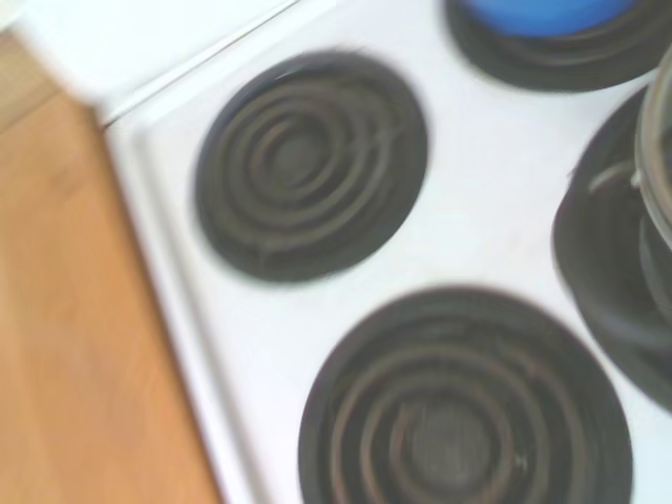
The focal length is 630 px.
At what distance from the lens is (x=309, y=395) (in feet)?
1.349

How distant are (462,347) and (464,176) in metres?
0.117

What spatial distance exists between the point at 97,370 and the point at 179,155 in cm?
17.9

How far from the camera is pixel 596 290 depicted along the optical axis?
0.356m

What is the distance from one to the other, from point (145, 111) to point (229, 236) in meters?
0.166

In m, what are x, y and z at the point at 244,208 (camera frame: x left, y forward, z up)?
(0.075, 0.468, 0.035)

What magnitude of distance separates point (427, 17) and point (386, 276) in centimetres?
20.4

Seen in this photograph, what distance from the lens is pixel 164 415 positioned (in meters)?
0.439

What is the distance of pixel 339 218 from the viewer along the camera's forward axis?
44.2 centimetres

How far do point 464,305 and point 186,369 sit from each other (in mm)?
200

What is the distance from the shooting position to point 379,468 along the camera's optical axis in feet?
1.248

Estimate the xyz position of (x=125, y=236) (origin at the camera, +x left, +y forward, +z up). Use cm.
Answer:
(17.2, 49.7, 1.5)

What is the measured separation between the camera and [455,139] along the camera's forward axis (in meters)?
0.437

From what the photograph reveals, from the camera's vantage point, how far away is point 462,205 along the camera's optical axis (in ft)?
1.384

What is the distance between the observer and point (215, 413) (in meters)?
0.430

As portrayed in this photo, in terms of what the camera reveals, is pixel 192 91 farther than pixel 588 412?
Yes

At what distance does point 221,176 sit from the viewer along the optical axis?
0.484 m

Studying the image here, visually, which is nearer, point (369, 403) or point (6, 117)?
point (369, 403)

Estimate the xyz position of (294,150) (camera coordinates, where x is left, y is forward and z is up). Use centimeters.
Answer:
(3.8, 47.1, 7.9)

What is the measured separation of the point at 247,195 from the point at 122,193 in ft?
0.400

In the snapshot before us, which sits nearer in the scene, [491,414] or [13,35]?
[491,414]
